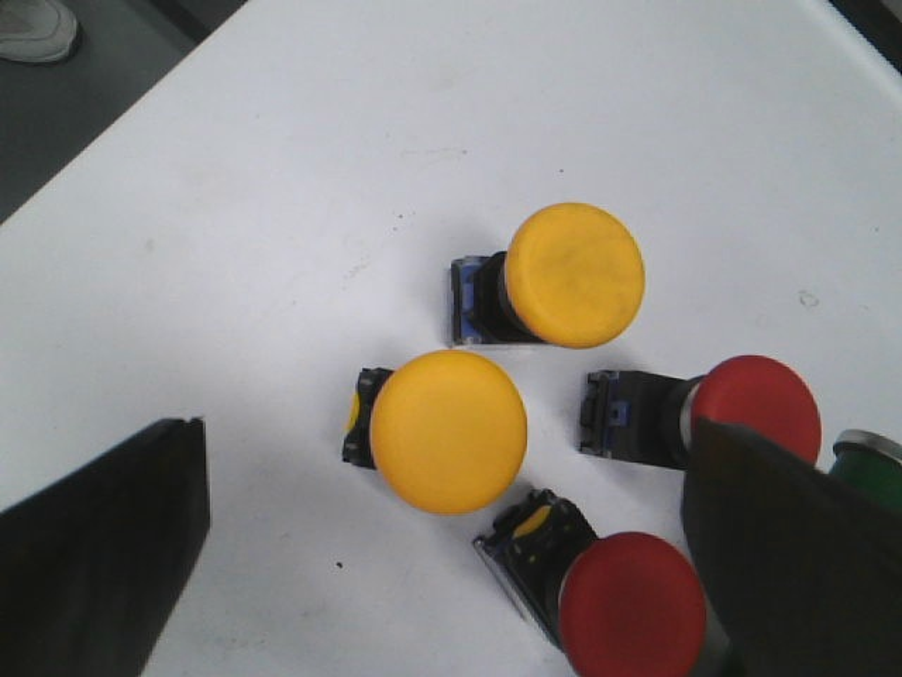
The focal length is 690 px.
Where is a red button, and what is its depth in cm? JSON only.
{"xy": [753, 391], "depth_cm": 19.0}
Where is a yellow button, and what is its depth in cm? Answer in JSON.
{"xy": [448, 416], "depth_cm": 16.7}
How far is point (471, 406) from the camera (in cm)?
16.8
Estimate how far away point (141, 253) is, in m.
0.22
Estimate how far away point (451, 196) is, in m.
0.25
